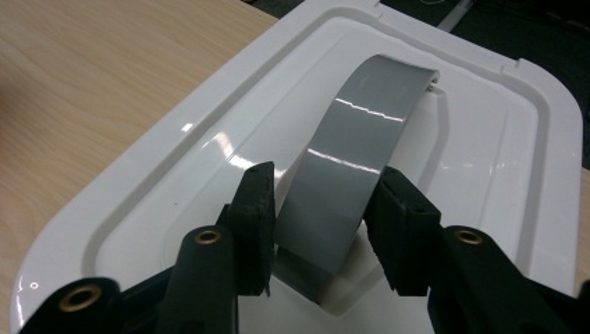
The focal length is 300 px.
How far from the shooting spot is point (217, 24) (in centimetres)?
37.5

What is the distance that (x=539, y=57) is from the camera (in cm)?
146.1

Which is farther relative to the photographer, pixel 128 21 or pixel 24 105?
pixel 128 21

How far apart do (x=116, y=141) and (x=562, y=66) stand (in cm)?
192.6

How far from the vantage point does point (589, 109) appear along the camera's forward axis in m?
1.291

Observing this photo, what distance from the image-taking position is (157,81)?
1.038 ft

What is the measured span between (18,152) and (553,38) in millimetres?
2160

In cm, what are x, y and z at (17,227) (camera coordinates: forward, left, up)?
(22.8, 21.0, -4.5)

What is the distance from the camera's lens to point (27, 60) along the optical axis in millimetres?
315

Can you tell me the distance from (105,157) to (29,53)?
0.566 ft

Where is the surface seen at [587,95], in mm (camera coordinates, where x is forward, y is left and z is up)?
(1348, -1319, 326)

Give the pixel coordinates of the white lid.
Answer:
(209, 173)

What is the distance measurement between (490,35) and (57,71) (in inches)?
71.86

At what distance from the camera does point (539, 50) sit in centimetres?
149.3

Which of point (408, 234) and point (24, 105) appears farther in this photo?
point (24, 105)

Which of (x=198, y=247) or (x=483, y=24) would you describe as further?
(x=483, y=24)

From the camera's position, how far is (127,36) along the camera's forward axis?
348 millimetres

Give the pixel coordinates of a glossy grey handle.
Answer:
[362, 131]

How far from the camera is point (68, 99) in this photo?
0.293 m
